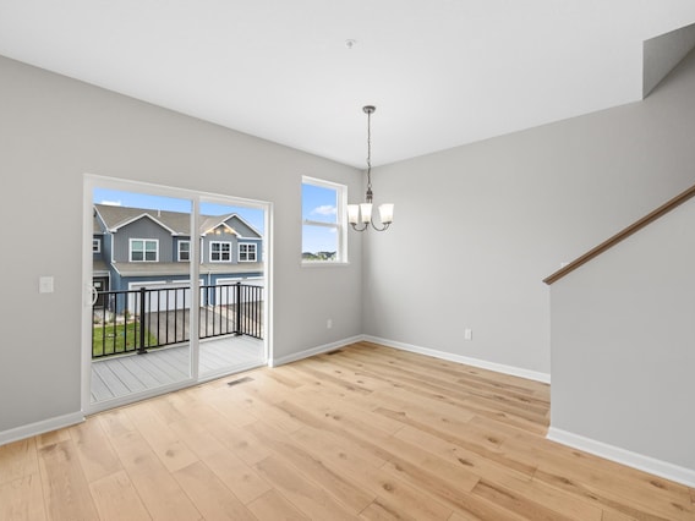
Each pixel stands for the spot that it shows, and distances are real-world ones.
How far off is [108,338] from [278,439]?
3.08m

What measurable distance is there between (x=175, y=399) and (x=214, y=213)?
1958mm

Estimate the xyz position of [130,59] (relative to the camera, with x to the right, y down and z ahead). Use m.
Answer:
(-1.63, -1.52, 2.41)

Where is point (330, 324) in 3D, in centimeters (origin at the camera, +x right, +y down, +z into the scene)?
(-24, 97, 477)

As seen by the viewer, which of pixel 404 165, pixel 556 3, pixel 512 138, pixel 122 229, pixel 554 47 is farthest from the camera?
pixel 404 165

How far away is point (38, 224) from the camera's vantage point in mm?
2532

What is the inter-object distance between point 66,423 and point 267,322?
6.54 ft

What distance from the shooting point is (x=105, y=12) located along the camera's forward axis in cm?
195

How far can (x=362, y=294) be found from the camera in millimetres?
5284

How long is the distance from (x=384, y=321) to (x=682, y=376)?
3.42 metres

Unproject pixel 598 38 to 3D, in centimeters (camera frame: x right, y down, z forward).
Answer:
(172, -151, 210)

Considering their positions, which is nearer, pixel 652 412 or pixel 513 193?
pixel 652 412

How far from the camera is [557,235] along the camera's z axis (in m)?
3.38

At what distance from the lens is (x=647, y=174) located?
2.90 m

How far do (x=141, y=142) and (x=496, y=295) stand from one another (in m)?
4.14

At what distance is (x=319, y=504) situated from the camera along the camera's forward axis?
1.76m

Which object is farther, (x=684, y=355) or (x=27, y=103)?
(x=27, y=103)

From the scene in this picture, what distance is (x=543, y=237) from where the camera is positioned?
348 cm

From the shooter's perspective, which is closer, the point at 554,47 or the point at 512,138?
the point at 554,47

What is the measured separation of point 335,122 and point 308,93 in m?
0.65

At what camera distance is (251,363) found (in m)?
3.95

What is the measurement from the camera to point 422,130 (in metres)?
3.66

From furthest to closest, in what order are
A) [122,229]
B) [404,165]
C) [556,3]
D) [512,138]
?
1. [404,165]
2. [512,138]
3. [122,229]
4. [556,3]
